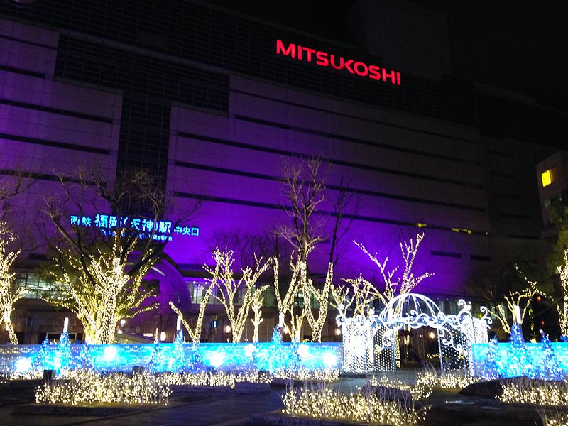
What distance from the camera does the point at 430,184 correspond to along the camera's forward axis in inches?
2564

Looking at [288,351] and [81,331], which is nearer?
[288,351]

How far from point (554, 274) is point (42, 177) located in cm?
4387

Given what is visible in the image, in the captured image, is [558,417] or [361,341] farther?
[361,341]

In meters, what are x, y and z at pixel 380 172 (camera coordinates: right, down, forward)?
(12.87, -5.37, 62.12)

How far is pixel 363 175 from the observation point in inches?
2398

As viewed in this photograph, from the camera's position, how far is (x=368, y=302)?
33.8 metres

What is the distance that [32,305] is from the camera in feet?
124

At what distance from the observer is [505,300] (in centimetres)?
4872

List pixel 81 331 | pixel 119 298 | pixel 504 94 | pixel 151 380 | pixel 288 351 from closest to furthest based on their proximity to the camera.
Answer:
1. pixel 151 380
2. pixel 288 351
3. pixel 119 298
4. pixel 81 331
5. pixel 504 94

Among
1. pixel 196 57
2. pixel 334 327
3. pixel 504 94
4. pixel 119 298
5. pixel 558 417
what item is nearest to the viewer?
pixel 558 417

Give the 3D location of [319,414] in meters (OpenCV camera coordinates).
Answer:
(0.68, 3.79, 8.75)

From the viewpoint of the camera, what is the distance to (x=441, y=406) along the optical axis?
35.2 ft

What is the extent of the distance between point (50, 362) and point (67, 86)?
127ft

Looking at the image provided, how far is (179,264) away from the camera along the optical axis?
48344mm

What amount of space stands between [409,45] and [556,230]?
154ft

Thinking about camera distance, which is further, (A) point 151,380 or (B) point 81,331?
(B) point 81,331

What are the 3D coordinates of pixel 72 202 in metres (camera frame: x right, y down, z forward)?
(-20.16, -0.98, 44.16)

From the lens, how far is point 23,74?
1799 inches

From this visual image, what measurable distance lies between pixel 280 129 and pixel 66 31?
25757mm

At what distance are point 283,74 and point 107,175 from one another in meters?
26.4

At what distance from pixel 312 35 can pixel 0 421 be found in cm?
6306

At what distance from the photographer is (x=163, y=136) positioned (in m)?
50.9
